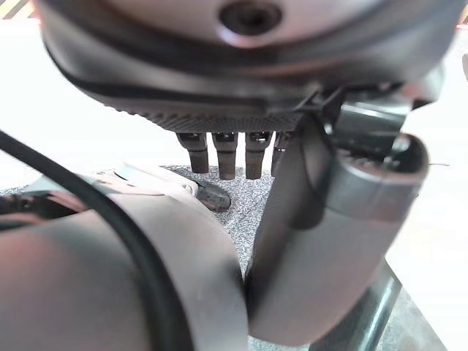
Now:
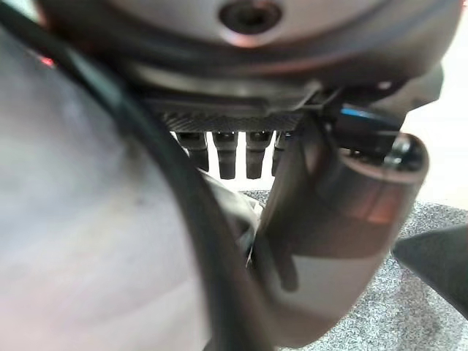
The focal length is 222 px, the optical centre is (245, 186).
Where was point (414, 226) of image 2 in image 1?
hidden
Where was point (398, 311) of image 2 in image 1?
hidden
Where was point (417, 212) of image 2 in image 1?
hidden
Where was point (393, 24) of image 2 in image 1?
on the gripper
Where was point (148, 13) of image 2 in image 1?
on the gripper
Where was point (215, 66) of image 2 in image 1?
on the gripper
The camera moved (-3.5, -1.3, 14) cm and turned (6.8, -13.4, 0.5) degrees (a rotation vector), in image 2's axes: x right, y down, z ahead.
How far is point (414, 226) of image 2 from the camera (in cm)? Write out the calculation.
Match in image 1: hidden, so can't triangulate
Estimated depth ≈ 45.6 cm
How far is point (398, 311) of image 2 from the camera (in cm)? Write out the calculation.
Match in image 1: hidden, so can't triangulate
Estimated depth ≈ 47.1 cm
